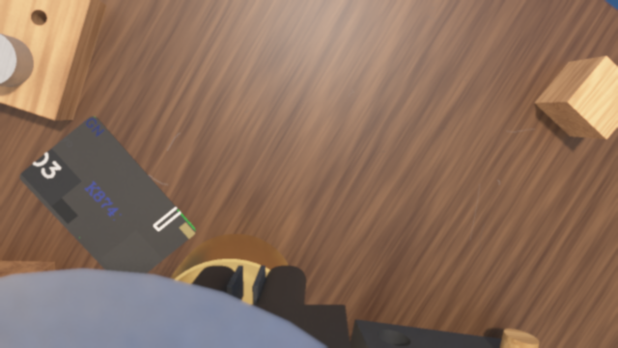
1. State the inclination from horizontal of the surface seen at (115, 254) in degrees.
0
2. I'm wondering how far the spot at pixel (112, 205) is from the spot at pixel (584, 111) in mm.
262
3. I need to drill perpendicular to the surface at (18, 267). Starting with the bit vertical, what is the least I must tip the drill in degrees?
90
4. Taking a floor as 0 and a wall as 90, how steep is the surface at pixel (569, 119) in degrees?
90
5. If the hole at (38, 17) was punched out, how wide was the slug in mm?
8
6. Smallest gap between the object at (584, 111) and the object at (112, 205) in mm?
212
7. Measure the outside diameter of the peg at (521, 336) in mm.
19
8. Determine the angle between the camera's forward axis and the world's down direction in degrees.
9
